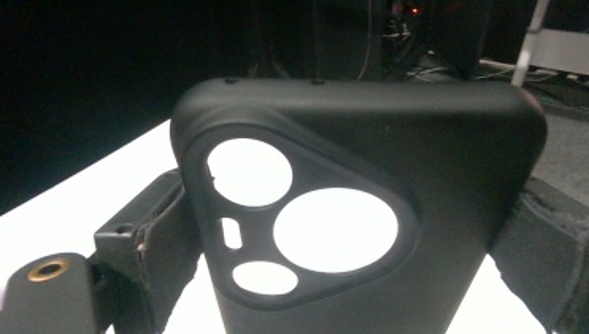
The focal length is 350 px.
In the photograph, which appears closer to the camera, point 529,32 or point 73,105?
point 73,105

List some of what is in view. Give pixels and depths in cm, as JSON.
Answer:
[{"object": "black phone case", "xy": [448, 158], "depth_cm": 6.8}]

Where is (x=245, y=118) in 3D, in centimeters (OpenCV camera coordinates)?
(-0.9, -0.9, 6.6)

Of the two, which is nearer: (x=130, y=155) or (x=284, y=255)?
(x=284, y=255)

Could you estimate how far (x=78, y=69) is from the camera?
1079mm

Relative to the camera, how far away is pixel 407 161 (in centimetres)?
6.9

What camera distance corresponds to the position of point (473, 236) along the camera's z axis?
0.257 feet

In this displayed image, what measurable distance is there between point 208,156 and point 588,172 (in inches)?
63.74

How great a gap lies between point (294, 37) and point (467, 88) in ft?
5.04

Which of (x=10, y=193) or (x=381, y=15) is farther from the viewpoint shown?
(x=381, y=15)

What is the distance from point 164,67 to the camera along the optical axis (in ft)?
4.38

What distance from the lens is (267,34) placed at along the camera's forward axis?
151.7cm

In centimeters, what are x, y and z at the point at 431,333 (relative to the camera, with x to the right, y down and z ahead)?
(3.9, 4.8, 9.7)

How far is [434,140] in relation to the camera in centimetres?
6.7

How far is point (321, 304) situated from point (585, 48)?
1647mm

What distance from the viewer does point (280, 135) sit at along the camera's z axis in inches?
2.63

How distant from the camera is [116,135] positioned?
1257mm

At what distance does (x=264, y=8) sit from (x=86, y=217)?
1.25 meters
